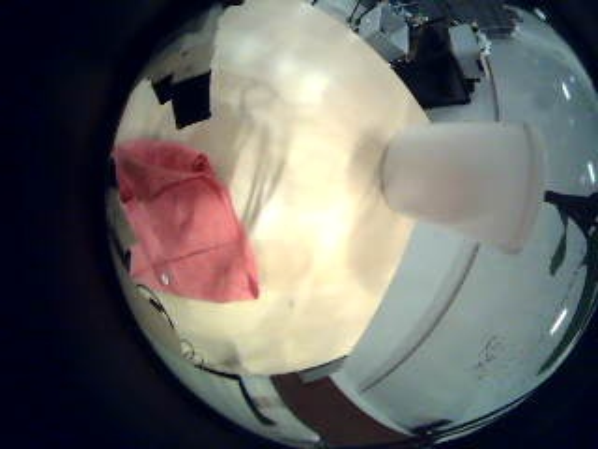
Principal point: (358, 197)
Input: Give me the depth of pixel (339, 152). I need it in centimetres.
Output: I'd say 16.4 centimetres.
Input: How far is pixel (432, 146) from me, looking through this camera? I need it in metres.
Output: It's 0.156 metres away.
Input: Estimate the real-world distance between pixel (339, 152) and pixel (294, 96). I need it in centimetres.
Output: About 8.1 centimetres, straight-line.
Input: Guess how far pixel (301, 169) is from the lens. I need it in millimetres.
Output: Somewhere near 142 millimetres.
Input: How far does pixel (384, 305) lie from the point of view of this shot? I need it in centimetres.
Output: The camera is 74.9 centimetres from pixel (384, 305).
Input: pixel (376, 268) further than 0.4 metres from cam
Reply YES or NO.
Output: NO
